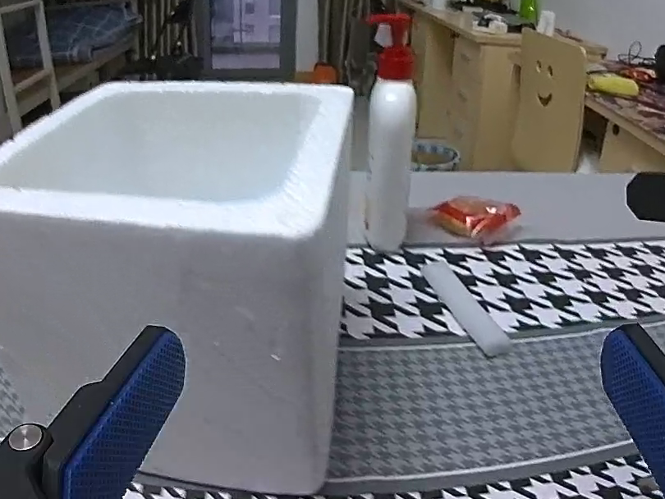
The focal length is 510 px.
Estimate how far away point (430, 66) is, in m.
2.695
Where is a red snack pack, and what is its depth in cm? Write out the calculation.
Position in the image: (480, 219)
Edge pixels: (430, 211), (507, 225)
Size in pixels = sqrt((507 - 430)**2 + (225 - 211)**2) = 78 px
Physical size ~ 7.5 cm
Depth = focal length * physical size / size in pixels = 510 * 7.5 / 78 = 49.0 cm
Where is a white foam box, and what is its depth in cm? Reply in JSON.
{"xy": [189, 208], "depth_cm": 15.9}
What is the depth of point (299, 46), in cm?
388.4
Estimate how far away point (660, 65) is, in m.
1.298
